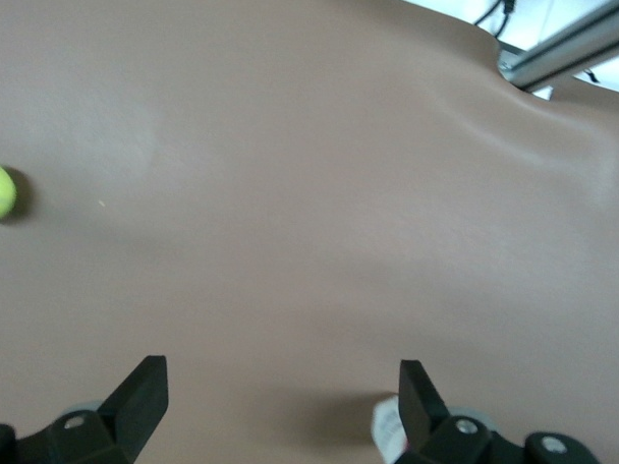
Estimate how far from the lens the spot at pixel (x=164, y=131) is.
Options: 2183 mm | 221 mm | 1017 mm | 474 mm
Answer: 474 mm
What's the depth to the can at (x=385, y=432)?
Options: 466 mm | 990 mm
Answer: 466 mm
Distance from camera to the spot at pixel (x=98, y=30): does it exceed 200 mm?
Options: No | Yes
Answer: Yes
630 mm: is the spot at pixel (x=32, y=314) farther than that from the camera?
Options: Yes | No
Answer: No
